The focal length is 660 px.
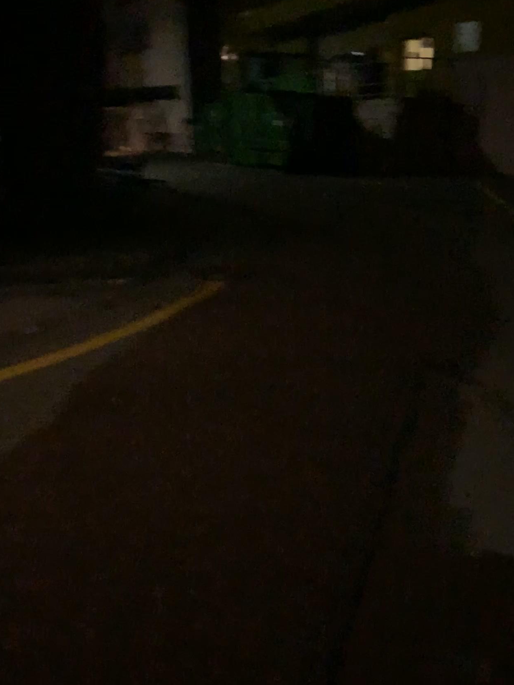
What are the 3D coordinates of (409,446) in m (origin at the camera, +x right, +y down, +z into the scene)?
(0.74, 0.50, 3.20)

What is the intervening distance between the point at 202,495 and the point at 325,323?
2.47 m

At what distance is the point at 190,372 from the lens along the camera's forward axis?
4.08m

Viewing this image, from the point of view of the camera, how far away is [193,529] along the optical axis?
8.35 feet

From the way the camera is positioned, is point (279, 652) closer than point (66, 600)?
Yes

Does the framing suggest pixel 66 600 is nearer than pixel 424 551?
Yes

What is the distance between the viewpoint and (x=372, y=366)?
418 cm

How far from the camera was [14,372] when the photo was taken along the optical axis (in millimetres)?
3999

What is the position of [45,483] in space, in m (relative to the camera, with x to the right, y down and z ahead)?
(-0.90, 0.60, 2.82)

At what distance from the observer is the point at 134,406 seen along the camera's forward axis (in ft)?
11.8

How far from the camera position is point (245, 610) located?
2139mm

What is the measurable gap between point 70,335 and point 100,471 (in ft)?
6.37

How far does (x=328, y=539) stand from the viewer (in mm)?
2501

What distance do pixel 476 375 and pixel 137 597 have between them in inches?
104

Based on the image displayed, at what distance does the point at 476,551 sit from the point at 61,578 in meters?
1.48

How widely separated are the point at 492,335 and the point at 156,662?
11.7ft

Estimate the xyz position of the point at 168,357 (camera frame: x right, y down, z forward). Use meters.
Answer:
(-0.58, 0.10, 4.34)

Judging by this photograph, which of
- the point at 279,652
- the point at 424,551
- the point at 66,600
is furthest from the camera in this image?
the point at 424,551

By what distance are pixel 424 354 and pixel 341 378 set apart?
734mm

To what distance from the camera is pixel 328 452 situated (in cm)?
313

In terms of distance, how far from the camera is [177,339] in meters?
4.68

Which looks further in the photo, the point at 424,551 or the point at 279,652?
the point at 424,551

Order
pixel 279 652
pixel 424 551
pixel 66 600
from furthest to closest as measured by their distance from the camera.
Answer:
pixel 424 551 > pixel 66 600 > pixel 279 652
